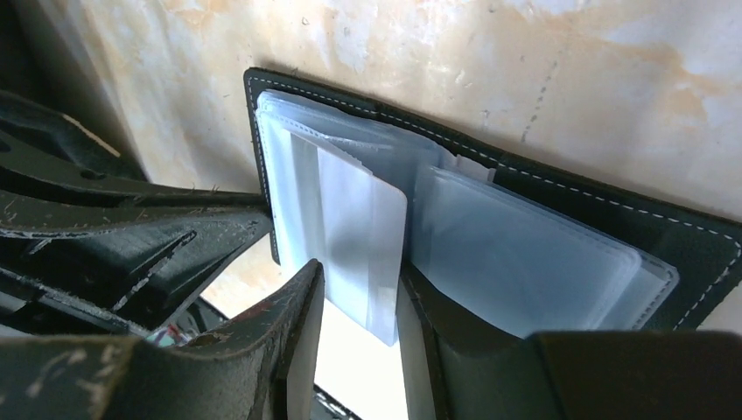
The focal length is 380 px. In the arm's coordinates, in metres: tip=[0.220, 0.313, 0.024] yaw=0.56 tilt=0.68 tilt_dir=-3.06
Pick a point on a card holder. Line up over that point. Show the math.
Card holder: pixel (689, 238)
Spot straight below the gripper: (361, 264)
Offset right in the image ≈ 0.088 m
Offset up in the image ≈ 0.048 m
Image right, in the arm's axes = (cos(yaw), sin(yaw)) = (cos(0.56), sin(0.56)) = (0.847, 0.531)
Image up, in the arm's axes = (-sin(yaw), cos(yaw)) = (-0.531, 0.847)
Move = offset right * image right + offset up * image up = 0.088 * (0.847, 0.531) + 0.048 * (-0.531, 0.847) = (0.049, 0.087) m
Goal = tip + move = (0.220, 0.313) + (0.049, 0.087) = (0.269, 0.400) m
Distance to move = sqrt(0.049^2 + 0.087^2) = 0.100 m
Lined up before the move (within 0.02 m)? 0.100 >= 0.02, so no
